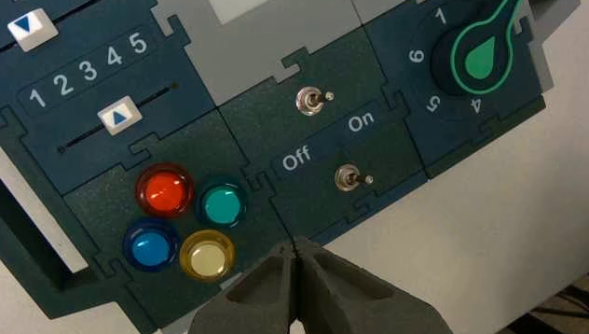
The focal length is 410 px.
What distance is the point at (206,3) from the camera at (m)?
The camera is 0.224m from the point at (206,3).
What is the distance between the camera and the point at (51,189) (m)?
0.214m or so.
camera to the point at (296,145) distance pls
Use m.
That's 0.249m.
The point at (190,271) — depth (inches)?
Depth: 9.4in.
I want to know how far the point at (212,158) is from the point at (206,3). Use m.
My estimate is 0.086m.
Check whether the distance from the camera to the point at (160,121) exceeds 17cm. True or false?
True
